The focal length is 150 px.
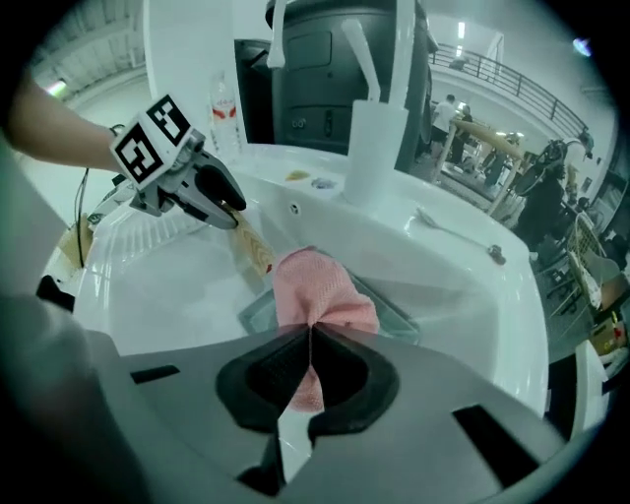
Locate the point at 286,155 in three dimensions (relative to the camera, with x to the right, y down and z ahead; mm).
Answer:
(-59, -205, 289)

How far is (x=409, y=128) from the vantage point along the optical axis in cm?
33.3

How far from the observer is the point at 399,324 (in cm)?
18.8

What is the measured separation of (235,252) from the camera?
277mm

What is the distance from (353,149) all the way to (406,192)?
0.340 ft

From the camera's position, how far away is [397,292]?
0.607 feet

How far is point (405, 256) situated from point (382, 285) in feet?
0.199

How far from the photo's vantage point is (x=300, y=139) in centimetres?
48.3

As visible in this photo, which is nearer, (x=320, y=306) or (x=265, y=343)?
(x=265, y=343)

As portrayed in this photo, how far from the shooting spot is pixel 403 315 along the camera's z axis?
0.193 meters

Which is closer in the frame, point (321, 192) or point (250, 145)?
point (321, 192)

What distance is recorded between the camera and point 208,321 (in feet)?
0.680

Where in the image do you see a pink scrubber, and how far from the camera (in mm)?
(320, 294), 102 mm

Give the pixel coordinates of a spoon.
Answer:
(459, 236)

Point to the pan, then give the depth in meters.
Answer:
[394,320], 0.191 meters

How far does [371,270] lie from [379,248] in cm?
3.8

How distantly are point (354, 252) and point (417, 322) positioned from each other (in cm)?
14.0

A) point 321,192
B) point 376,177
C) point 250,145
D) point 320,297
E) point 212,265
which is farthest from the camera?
point 250,145

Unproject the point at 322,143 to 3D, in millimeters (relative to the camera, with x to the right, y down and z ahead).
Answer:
(30, -373, 457)

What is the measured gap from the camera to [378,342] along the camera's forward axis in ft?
0.233
